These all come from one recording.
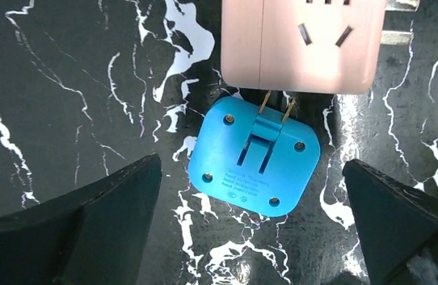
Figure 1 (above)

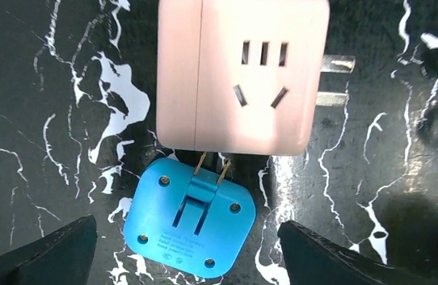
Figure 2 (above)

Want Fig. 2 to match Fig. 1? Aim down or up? down
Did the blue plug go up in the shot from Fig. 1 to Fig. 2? no
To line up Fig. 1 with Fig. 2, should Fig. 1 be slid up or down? down
